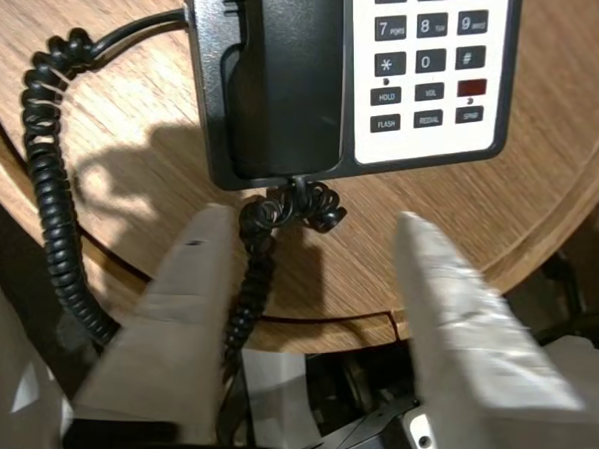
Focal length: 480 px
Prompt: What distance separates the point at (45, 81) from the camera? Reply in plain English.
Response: Along the camera's viewing axis, the point at (45, 81) is 22.3cm out.

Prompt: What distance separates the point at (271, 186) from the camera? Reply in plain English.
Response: Along the camera's viewing axis, the point at (271, 186) is 24.2cm out.

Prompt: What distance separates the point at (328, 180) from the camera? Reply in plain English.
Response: Along the camera's viewing axis, the point at (328, 180) is 27.1cm out.

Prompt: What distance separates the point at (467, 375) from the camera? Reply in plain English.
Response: Along the camera's viewing axis, the point at (467, 375) is 8.8cm out.

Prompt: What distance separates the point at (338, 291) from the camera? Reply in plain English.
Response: Along the camera's viewing axis, the point at (338, 291) is 29.2cm out.

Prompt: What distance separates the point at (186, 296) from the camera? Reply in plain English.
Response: Along the camera's viewing axis, the point at (186, 296) is 10.4cm out.

